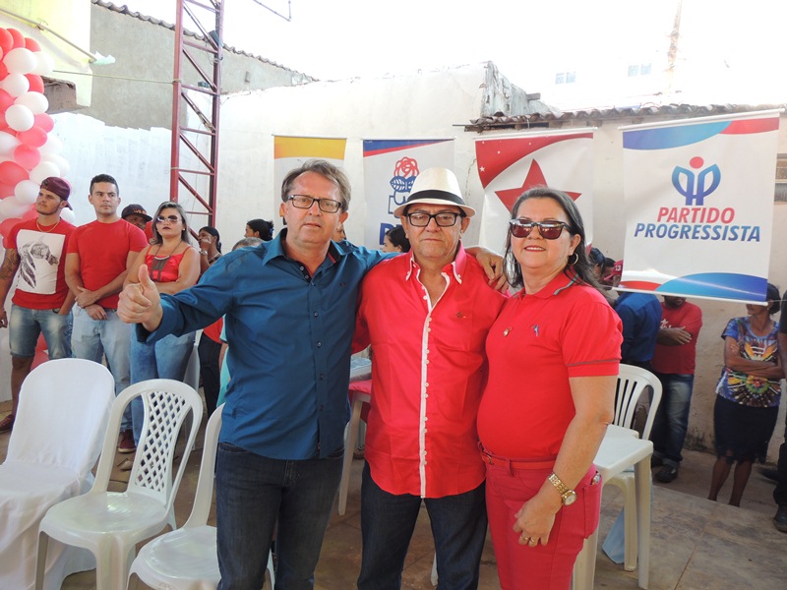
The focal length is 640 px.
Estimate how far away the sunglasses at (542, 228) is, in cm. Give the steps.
Opposite edges: (509, 224), (569, 227)
Actual size ≈ 16.6 cm
Size in the image = √((569 - 509)² + (227 - 224)²) = 60 px
Depth = focal length · actual size / size in the image = 640 · 16.6 / 60 = 177.1 cm
